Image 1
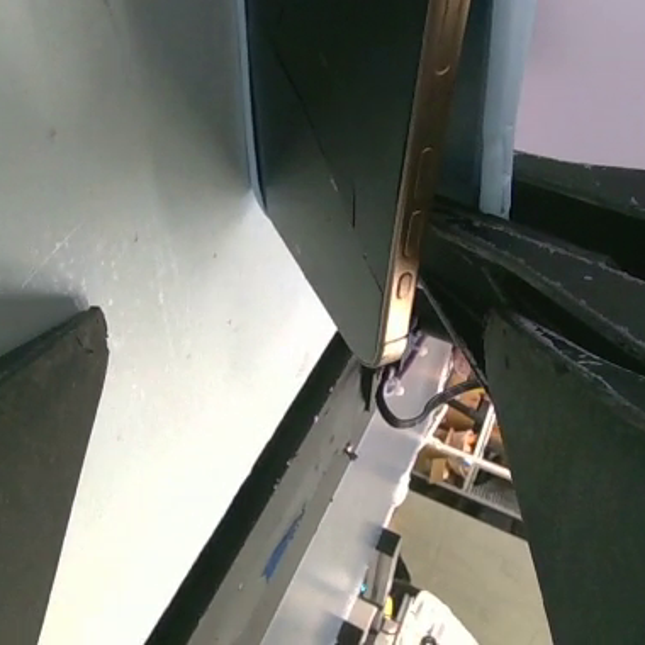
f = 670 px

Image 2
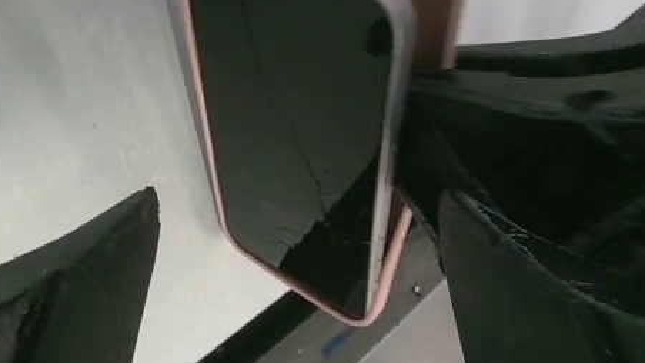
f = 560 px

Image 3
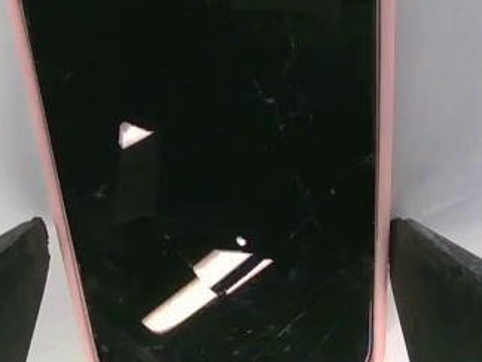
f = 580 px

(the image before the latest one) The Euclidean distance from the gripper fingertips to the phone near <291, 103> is 3.1 cm.
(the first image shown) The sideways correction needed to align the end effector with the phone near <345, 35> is 1.0 cm to the right.
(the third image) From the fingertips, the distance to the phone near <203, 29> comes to 5.4 cm.
